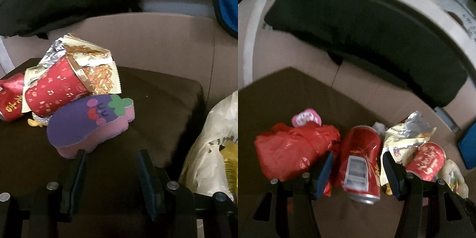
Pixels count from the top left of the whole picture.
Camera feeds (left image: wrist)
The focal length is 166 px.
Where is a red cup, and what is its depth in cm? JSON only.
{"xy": [56, 93], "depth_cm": 19.8}
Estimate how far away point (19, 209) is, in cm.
6.2
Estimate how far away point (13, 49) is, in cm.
65.2
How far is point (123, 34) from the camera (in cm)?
28.5
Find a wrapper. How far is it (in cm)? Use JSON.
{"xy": [96, 69], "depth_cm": 24.8}
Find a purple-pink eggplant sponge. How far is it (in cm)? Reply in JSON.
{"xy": [85, 123], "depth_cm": 18.8}
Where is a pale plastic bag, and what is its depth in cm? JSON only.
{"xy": [215, 139], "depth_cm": 13.8}
